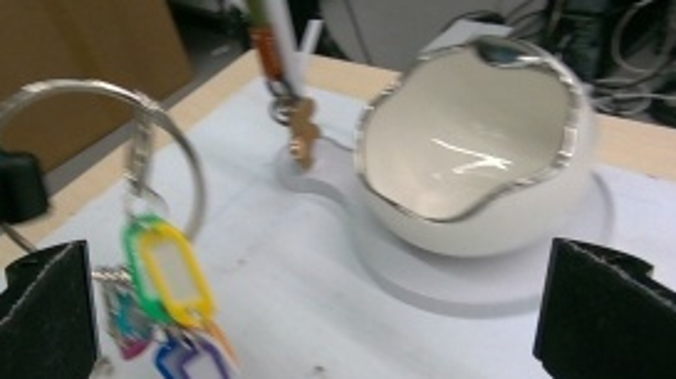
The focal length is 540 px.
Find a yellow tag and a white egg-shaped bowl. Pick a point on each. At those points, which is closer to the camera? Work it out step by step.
Yellow tag: pixel (169, 263), depth ≈ 24.1 cm
White egg-shaped bowl: pixel (476, 132), depth ≈ 35.7 cm
Compare the depths: 24.1 < 35.7
Closer: yellow tag
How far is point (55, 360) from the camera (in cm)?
8.4
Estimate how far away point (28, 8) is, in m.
1.590
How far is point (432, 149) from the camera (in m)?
0.369
